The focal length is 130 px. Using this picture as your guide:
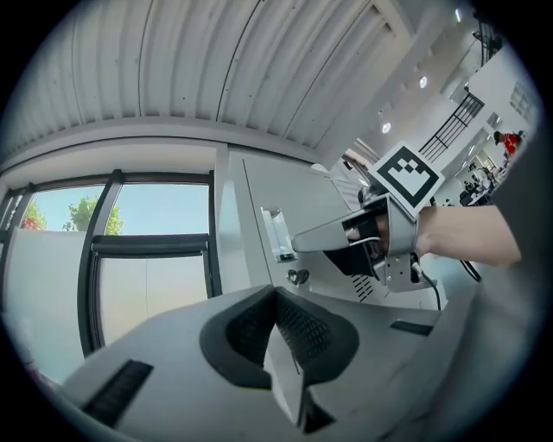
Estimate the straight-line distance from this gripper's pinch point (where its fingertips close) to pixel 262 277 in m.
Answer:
0.065

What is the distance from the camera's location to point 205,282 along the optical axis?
0.681 metres

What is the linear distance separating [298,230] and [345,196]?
10.82 inches

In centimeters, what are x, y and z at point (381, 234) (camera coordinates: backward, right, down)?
(-10.4, 10.1, 1.6)

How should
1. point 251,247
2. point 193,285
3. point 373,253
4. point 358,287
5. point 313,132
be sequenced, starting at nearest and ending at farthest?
1. point 373,253
2. point 251,247
3. point 358,287
4. point 193,285
5. point 313,132

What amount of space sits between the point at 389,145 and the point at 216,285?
7616 millimetres

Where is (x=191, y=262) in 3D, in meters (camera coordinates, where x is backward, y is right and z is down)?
(-0.708, -0.524, 0.275)

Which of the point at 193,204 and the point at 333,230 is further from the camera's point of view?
the point at 193,204

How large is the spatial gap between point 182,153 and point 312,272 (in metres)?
1.197

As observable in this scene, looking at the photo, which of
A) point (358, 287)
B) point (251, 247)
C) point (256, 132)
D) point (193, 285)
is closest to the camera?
point (251, 247)

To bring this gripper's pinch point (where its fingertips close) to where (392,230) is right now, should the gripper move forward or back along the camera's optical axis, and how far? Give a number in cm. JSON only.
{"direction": "back", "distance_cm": 2.5}

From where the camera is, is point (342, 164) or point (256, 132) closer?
point (256, 132)

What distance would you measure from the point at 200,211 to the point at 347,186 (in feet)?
3.212

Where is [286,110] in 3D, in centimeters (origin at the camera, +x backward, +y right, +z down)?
(-105.6, 10.6, -104.5)

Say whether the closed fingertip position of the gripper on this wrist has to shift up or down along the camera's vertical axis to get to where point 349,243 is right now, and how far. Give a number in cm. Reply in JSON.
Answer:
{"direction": "up", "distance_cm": 2.8}

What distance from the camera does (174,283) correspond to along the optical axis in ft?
1.978

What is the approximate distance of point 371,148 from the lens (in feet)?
14.554

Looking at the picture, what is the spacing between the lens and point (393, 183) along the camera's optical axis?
0.089 m

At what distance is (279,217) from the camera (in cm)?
23.5

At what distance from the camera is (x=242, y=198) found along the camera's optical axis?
0.732ft

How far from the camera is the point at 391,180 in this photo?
9.0cm

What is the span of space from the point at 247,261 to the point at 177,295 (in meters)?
0.768

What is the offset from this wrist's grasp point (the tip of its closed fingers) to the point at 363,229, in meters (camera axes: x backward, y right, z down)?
(-0.007, 0.081, -0.042)

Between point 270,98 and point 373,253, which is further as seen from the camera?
point 270,98

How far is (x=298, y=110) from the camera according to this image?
41.93 inches

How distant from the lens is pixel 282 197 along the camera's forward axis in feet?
0.883

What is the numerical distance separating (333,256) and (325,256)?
64mm
